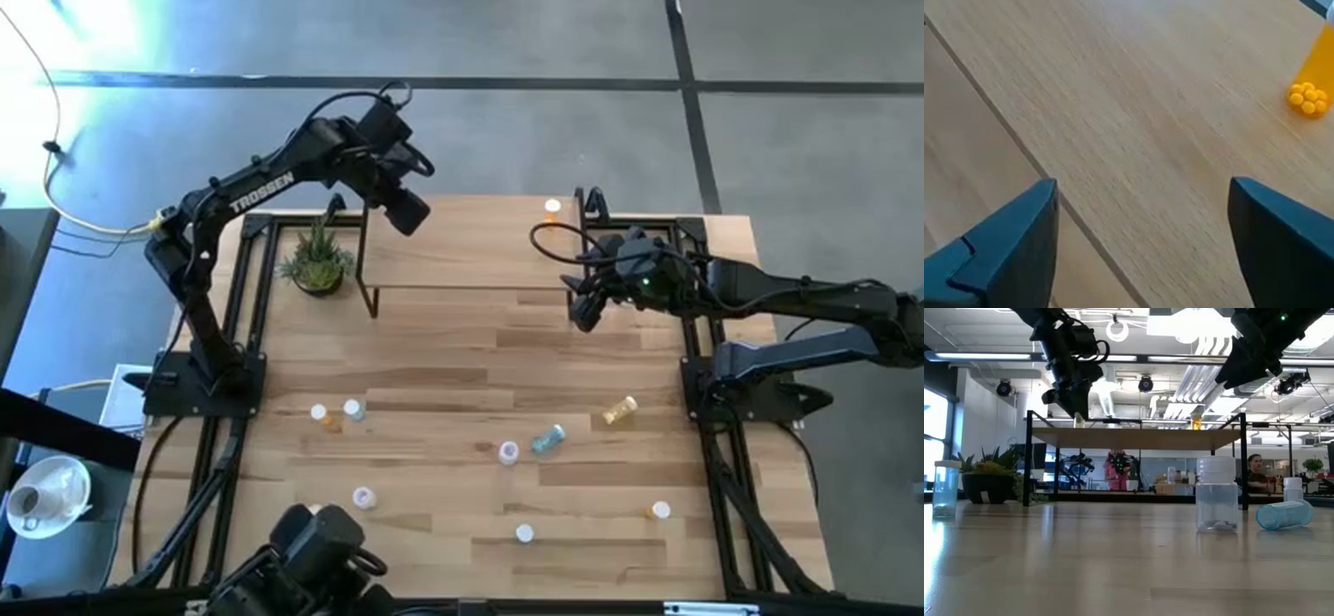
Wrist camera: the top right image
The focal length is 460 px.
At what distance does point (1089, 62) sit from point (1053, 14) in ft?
0.14

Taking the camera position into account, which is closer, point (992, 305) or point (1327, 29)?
point (992, 305)

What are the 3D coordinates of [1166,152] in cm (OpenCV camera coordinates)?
(1.8, -0.1, 21.7)

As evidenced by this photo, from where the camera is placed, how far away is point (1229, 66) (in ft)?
0.81

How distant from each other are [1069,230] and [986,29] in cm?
16.4

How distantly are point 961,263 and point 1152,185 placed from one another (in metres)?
0.15

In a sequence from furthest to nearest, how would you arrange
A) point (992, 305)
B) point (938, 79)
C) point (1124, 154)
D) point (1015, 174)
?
point (938, 79) > point (1015, 174) > point (1124, 154) > point (992, 305)

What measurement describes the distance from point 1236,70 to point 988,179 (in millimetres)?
215

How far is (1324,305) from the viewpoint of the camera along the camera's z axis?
0.07 metres

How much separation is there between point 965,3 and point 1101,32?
0.08 meters

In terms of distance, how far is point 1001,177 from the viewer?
0.36m

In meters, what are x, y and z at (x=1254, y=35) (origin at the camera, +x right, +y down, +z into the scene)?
(0.073, -0.069, 0.263)

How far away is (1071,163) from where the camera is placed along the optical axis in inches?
8.23

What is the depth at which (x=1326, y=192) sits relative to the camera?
8.37 inches

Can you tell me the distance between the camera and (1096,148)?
21.4 cm

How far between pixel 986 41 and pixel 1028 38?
0.076ft

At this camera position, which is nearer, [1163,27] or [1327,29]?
[1327,29]

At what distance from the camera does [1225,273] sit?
189 mm

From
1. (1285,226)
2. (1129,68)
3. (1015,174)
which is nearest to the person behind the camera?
(1285,226)

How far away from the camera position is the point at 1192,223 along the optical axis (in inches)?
7.84

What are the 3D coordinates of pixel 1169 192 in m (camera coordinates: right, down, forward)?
(0.018, 0.017, 0.206)

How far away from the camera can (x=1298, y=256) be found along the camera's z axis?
7.9 centimetres

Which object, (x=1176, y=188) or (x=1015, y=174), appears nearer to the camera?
(x=1176, y=188)
